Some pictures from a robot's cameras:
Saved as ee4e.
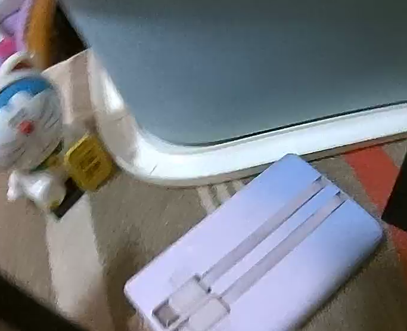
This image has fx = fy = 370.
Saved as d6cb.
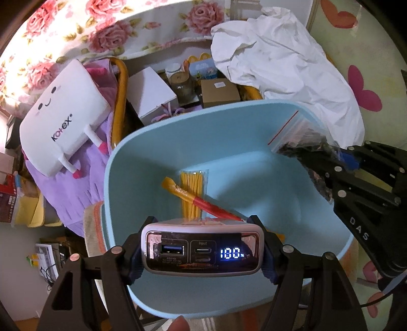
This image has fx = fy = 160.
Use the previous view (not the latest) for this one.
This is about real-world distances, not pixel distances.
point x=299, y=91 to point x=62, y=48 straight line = 49.1 centimeters
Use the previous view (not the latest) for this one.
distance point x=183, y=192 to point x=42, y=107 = 10.2 centimeters
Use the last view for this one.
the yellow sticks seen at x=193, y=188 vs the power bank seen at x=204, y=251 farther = The yellow sticks
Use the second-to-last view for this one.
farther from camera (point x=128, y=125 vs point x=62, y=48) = Point x=62, y=48
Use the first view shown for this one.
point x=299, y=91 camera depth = 21.3 centimeters
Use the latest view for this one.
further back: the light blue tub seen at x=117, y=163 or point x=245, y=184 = Point x=245, y=184
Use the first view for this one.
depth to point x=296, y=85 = 20.9 centimeters
